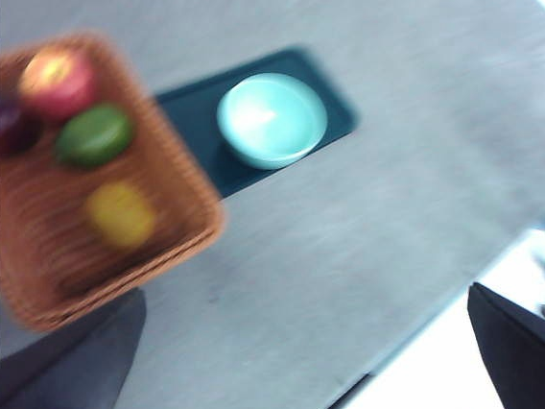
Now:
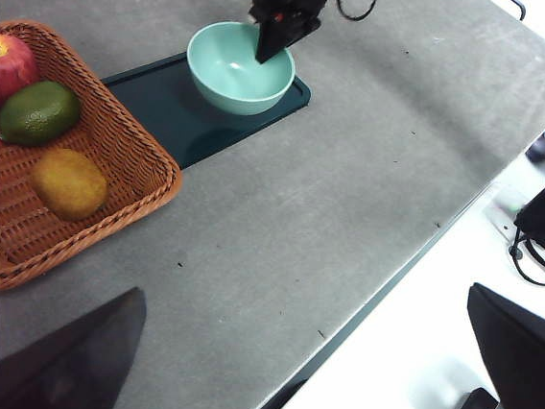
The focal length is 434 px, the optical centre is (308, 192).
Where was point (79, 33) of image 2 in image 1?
[134, 38]
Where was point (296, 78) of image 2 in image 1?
[344, 104]
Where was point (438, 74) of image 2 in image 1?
[493, 101]
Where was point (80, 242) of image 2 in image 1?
[125, 286]
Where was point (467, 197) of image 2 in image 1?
[504, 246]
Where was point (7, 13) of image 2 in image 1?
[64, 12]
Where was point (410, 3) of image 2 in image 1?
[474, 13]
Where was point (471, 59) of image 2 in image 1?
[531, 84]
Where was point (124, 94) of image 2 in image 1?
[174, 111]
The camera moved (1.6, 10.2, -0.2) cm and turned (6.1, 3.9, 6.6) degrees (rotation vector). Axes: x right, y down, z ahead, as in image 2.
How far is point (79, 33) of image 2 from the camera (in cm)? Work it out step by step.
Same point in image 1: (134, 38)
Lens distortion: small
Corrected for the turn = (134, 38) rotated by (-6.1, -3.9, -6.6) degrees = (90, 107)
Shift in y = 107 − 33 = 74 px
Pixels from centre = 107 − 192 = -85 px
Depth = (focal length × move down − pixels from centre × move ahead) / shift = (434 × 10.2 − (-85) × (-0.2)) / 74 = (4426.8 − 17) / 74 = 4409.8 / 74 = 59.6 cm
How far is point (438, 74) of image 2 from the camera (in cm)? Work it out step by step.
Same point in image 1: (493, 101)
Lens distortion: small
Corrected for the turn = (493, 101) rotated by (-6.1, -3.9, -6.6) degrees = (448, 132)
Shift in y = 132 − 74 = 58 px
Pixels from centre = 132 − 192 = -60 px
Depth = (focal length × move down − pixels from centre × move ahead) / shift = (434 × 10.2 − (-60) × (-0.2)) / 58 = (4426.8 − 12) / 58 = 4414.8 / 58 = 76.1 cm
